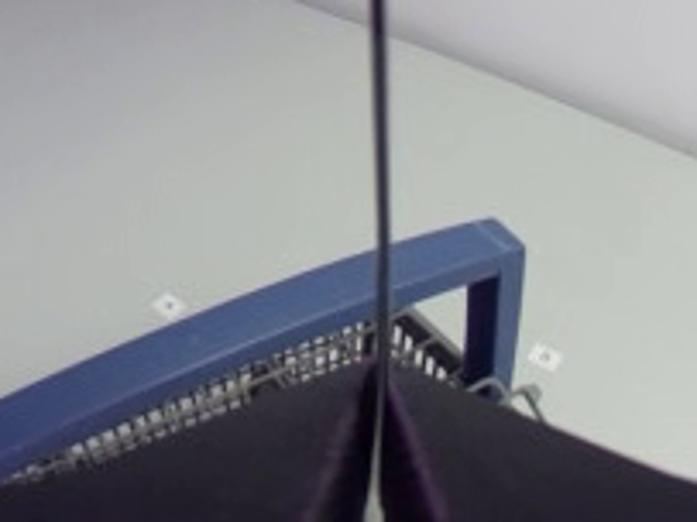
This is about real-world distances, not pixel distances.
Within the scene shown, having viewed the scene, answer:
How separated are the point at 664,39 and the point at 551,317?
0.267 m

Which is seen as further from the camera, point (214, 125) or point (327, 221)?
point (214, 125)

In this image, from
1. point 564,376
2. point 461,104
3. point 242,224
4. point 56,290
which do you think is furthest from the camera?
point 461,104

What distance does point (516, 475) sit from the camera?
61 millimetres

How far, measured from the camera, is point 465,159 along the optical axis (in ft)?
1.974

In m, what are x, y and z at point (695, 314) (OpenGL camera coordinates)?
(0.230, -0.040, -0.484)

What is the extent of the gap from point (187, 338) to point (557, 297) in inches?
13.91

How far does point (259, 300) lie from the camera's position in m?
0.200

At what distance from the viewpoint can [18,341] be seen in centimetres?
46.2

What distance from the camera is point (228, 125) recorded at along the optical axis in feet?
2.061

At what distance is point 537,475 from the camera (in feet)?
0.196

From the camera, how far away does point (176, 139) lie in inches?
24.18

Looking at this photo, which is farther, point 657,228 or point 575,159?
point 575,159

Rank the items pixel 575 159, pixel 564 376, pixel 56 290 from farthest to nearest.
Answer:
pixel 575 159 > pixel 56 290 > pixel 564 376

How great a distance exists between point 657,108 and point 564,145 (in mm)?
93

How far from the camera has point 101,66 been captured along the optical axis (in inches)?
27.33

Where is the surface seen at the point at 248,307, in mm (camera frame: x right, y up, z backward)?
(-25, -12, -198)

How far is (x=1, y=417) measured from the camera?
6.81 inches

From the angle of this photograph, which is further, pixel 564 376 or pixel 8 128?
pixel 8 128

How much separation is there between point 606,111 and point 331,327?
0.526m

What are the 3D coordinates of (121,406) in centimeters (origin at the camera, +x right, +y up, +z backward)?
(-5.4, -3.5, -17.9)

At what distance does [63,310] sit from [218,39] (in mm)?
359

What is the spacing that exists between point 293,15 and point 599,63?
1.042ft
